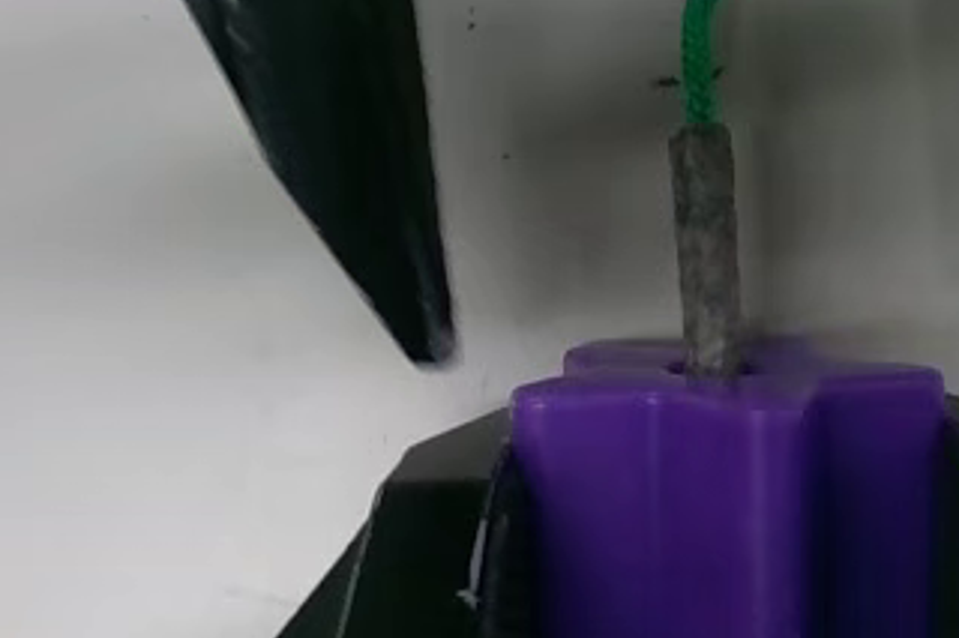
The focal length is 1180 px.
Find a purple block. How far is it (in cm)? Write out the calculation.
Pixel: (732, 528)
Edges: (540, 584), (930, 584)
Size in pixels = 930 - 540 = 390 px
True size: about 2.8 cm
Distance from the camera = focal length * true size / size in pixels = 1180 * 2.8 / 390 = 8.5 cm
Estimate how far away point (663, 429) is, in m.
0.081
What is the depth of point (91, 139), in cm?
10.7
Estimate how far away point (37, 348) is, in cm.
10.9
